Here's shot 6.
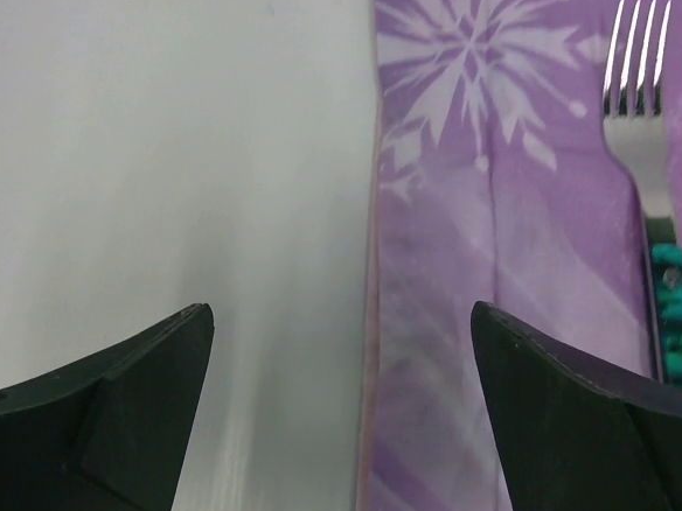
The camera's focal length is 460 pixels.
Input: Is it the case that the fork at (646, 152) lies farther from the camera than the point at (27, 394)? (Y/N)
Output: Y
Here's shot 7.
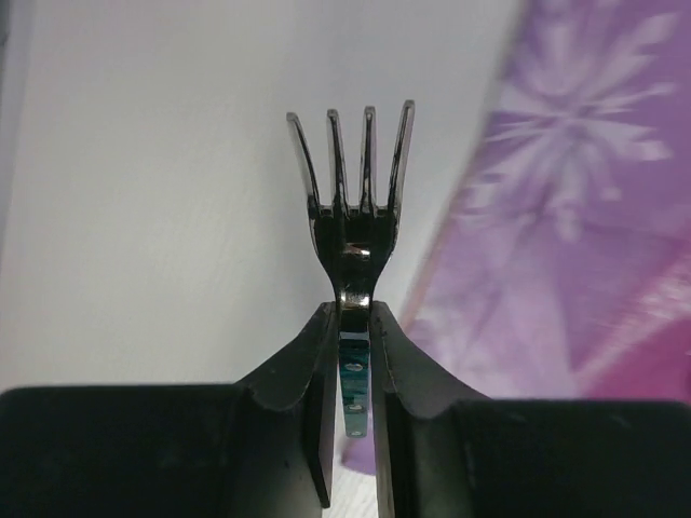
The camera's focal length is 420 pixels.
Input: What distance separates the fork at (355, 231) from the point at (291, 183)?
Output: 12.3 cm
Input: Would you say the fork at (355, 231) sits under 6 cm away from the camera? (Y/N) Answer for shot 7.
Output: N
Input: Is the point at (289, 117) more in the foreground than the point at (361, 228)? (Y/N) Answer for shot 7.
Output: N
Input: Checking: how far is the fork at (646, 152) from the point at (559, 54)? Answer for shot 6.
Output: 5.5 cm
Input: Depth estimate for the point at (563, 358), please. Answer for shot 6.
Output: 9.6 cm
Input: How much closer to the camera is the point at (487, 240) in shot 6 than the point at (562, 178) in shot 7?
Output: 5.1 cm
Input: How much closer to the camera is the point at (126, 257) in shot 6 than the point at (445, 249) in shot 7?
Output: 5.6 cm
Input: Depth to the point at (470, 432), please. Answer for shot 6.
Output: 15.8 cm
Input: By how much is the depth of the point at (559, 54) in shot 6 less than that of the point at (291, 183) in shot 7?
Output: 3.5 cm
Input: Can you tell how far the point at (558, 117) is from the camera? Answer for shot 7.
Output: 21.6 cm
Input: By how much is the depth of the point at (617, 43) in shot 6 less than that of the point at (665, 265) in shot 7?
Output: 4.9 cm
